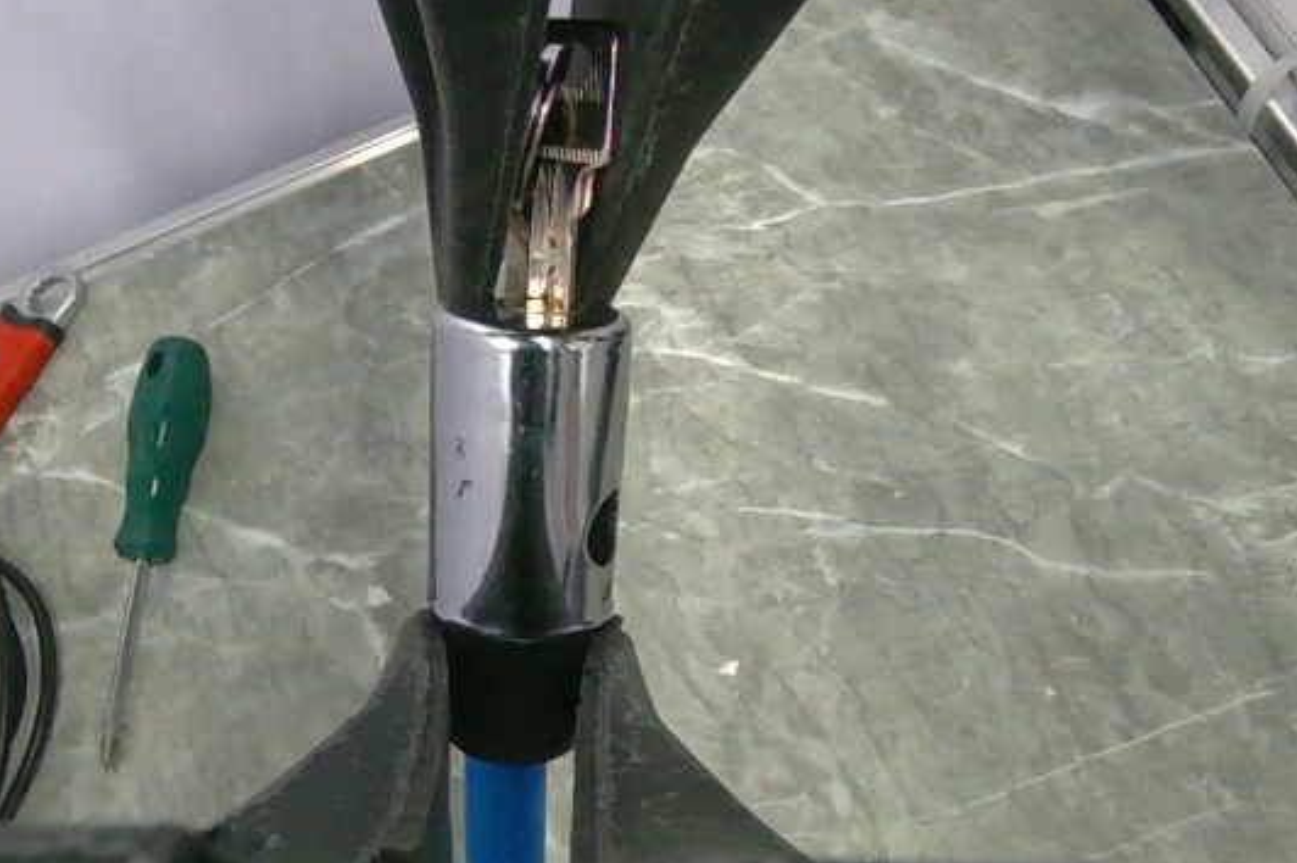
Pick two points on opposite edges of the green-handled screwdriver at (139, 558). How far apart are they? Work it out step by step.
Actual size ≈ 15.6 cm
Opposite edges: (99, 760), (184, 339)
Apparent size = √((184 - 99)² + (760 - 339)²) = 429 px
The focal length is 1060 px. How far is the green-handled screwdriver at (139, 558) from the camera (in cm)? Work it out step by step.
Distance = focal length × actual size / apparent size = 1060 × 15.6 / 429 = 38.5 cm
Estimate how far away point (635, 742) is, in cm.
10.0
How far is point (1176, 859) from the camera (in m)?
0.264
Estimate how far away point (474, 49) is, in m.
0.102
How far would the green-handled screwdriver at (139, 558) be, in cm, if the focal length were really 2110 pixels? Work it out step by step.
Distance = focal length × actual size / apparent size = 2110 × 15.6 / 429 = 76.7 cm
